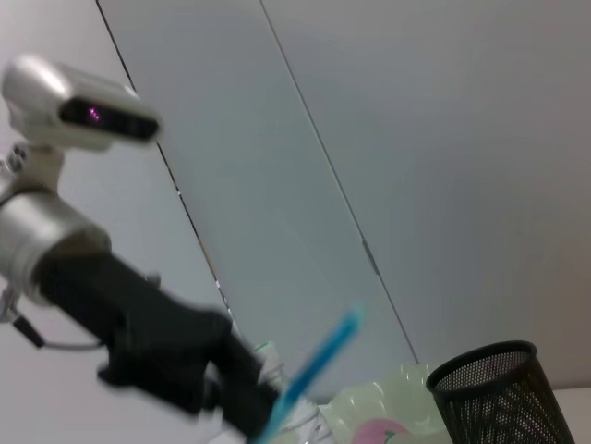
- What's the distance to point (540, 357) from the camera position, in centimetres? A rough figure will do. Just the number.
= 58
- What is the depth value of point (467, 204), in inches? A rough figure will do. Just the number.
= 23
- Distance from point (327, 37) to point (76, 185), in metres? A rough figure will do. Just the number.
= 0.51
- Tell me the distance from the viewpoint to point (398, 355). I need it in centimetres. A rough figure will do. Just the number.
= 73
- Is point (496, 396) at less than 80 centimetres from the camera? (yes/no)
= yes
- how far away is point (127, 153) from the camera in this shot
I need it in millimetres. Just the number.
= 994
